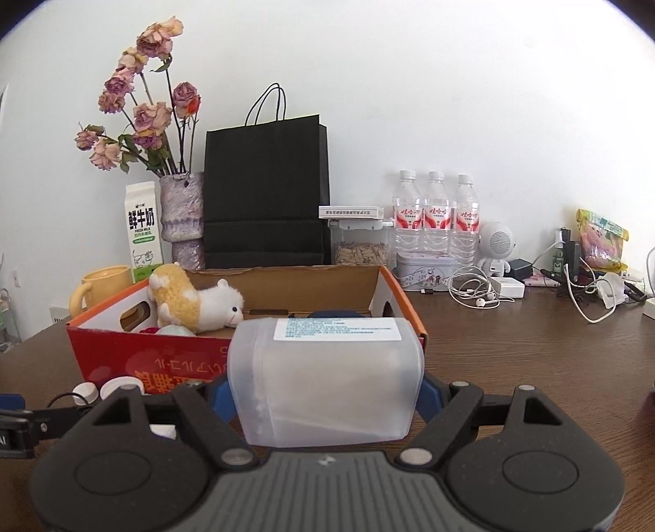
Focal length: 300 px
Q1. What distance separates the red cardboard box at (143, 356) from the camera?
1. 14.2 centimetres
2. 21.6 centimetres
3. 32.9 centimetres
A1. 2

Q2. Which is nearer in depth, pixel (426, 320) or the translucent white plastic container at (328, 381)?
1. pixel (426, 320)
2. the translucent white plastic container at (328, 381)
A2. 2

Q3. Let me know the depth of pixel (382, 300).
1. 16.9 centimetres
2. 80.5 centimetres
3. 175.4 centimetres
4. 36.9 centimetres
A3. 4

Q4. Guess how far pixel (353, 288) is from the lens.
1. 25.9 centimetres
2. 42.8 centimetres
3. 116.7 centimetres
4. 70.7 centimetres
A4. 2

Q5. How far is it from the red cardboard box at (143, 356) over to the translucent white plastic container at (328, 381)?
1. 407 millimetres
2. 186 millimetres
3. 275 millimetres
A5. 2

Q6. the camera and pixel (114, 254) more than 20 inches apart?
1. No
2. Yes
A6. 2

